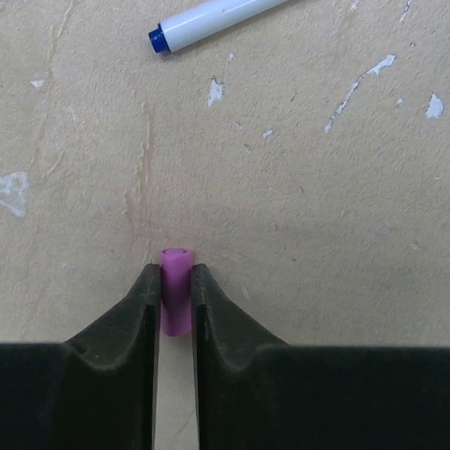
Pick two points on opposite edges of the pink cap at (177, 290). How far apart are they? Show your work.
Actual size ≈ 3.3 cm
Edges: (177, 248), (177, 336)
Apparent size = 336 - 248 = 88 px
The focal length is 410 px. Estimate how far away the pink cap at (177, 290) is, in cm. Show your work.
Depth = focal length · actual size / apparent size = 410 · 3.3 / 88 = 15.4 cm
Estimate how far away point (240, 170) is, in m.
0.142
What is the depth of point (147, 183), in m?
0.147
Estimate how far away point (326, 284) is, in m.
0.146
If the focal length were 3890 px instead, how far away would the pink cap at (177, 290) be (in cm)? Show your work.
Depth = focal length · actual size / apparent size = 3890 · 3.3 / 88 = 145.9 cm
